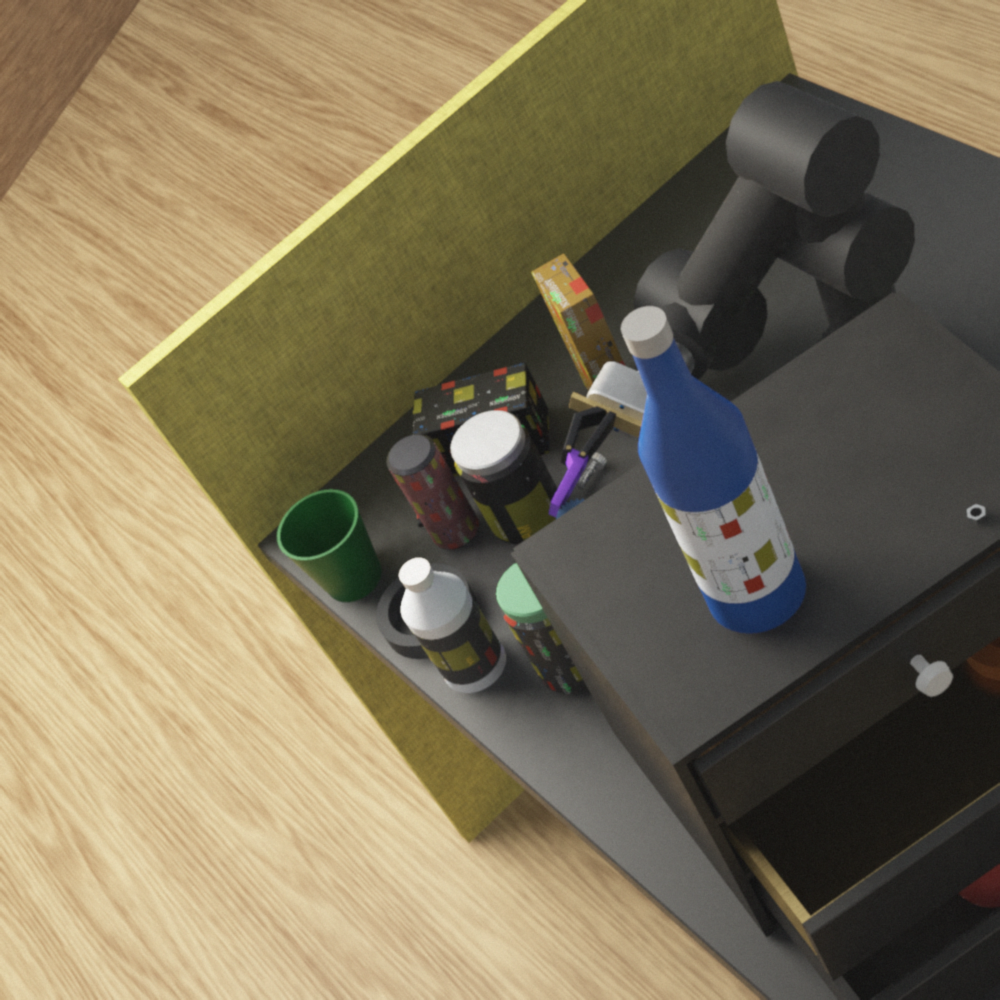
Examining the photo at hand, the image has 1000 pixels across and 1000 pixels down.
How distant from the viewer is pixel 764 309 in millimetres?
1844

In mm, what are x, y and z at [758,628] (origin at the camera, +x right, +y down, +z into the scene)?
(193, 96, 1359)

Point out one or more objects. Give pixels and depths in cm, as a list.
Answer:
- bottle [712, 486]: 123.7 cm
- cup [324, 531]: 193.1 cm

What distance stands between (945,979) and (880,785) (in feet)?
0.525

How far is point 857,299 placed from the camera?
1.746 m

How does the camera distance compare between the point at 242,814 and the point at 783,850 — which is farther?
the point at 242,814

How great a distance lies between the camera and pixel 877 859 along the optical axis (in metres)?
1.414

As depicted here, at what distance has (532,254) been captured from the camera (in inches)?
82.06

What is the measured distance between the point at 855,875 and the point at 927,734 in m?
0.135

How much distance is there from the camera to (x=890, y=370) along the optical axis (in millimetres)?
1478

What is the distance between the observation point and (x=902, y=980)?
4.468ft

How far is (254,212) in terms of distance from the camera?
11.860 ft

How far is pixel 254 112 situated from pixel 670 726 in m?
2.763

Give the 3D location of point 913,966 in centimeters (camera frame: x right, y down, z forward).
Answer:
(32.9, 37.1, 144.8)

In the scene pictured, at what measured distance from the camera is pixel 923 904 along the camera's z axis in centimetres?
136.1

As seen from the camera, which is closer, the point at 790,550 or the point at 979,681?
the point at 790,550

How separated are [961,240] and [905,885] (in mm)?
847

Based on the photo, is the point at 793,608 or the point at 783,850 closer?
the point at 793,608
